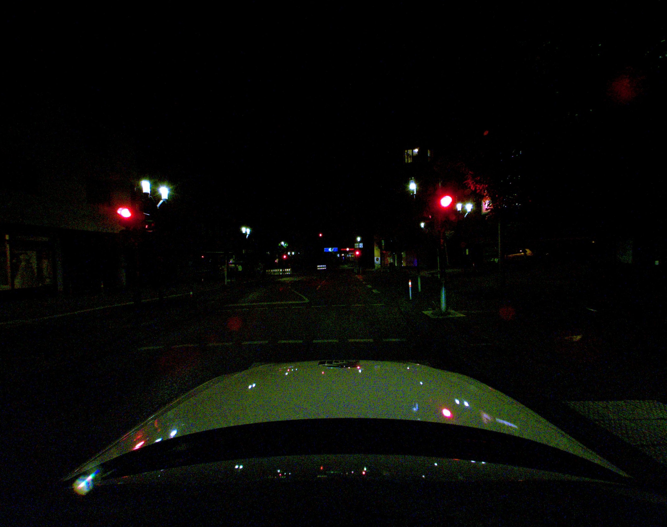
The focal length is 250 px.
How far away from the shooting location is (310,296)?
39.1 ft

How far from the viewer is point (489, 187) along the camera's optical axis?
4.52 meters

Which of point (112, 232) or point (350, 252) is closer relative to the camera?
point (112, 232)

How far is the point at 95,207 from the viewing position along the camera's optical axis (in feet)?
48.0

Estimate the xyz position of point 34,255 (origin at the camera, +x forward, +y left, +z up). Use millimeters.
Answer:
(13274, 15400, 386)

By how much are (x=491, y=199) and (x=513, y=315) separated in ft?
9.80

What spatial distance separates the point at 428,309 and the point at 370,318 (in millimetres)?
2009

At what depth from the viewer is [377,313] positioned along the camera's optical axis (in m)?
7.56

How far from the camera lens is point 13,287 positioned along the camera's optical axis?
1269 cm

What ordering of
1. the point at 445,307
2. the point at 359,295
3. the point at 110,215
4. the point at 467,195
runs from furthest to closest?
1. the point at 110,215
2. the point at 359,295
3. the point at 445,307
4. the point at 467,195

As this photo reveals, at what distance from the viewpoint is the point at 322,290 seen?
14.9 metres

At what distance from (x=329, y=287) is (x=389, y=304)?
7.32 m

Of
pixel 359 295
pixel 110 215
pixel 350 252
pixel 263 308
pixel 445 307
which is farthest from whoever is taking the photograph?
pixel 350 252

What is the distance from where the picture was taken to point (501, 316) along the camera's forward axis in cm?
631

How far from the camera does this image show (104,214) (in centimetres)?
1509

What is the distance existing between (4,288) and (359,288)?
17.0 meters

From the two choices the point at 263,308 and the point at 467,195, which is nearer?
the point at 467,195

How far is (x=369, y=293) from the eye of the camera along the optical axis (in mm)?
12362

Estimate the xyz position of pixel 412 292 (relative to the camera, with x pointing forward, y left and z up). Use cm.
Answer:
(1147, -360, -131)

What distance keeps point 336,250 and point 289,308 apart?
53.7 m

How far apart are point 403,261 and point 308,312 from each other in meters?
40.3

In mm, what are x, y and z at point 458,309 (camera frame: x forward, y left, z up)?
(7456, -3685, -1336)

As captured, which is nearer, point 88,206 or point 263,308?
point 263,308
